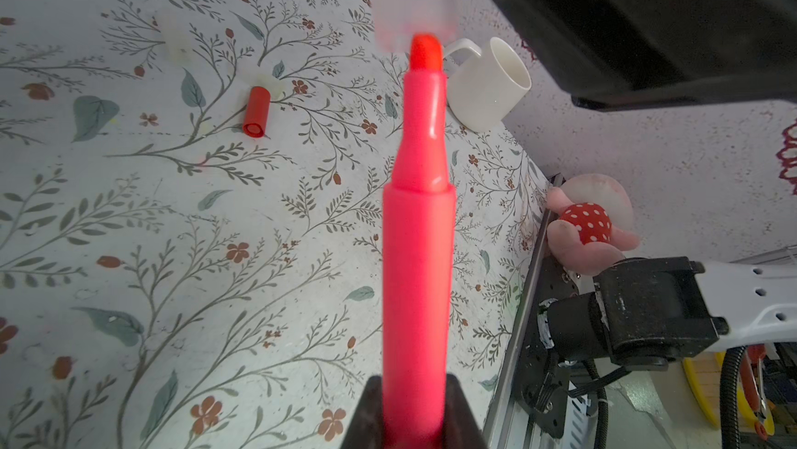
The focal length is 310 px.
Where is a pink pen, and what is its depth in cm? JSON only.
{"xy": [418, 193], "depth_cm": 5.9}
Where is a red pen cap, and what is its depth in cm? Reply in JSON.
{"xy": [258, 100], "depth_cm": 25.0}
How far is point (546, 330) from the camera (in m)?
0.35
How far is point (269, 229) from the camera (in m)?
0.23
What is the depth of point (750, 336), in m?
0.24
